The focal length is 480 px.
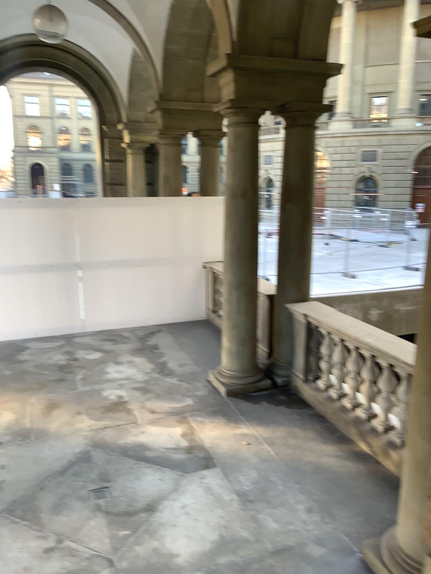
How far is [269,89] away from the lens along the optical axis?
486 cm

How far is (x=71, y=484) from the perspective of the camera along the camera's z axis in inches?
148

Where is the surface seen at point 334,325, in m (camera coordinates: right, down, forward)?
(1.18, 0.44, 4.72)

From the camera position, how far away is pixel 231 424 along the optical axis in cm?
468

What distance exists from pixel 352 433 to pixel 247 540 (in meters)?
1.62

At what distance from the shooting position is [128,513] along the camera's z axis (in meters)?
3.44

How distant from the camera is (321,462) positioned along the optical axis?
4.05 metres

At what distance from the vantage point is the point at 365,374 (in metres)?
4.28

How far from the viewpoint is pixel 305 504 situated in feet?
11.6

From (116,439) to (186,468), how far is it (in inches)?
31.1

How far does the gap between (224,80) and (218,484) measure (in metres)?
3.82

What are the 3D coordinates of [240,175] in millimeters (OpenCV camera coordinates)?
(267, -1106, 4992)

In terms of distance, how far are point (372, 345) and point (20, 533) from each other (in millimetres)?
3047

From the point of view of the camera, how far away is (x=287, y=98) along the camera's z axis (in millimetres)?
4934

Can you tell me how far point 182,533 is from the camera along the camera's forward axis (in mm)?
3232

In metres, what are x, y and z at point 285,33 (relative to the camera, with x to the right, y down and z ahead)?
(0.70, -2.45, 4.74)

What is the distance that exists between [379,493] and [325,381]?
4.68 feet
